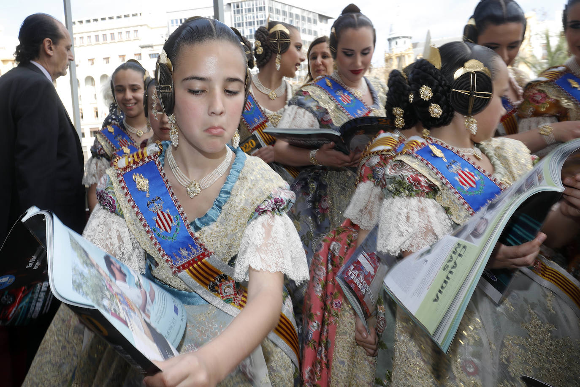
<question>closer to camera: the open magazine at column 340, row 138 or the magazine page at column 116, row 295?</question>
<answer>The magazine page, it seems.</answer>
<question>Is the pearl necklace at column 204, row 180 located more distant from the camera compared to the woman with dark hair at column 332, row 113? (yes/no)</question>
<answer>no</answer>
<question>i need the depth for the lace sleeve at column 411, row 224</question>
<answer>Roughly 136.1 cm from the viewpoint.</answer>
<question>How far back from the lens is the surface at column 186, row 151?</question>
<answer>I'd estimate 134.8 cm.</answer>
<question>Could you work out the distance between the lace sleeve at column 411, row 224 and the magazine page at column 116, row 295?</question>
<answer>The distance is about 63.9 cm.</answer>
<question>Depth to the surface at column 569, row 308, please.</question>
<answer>Maybe 133.9 cm.</answer>
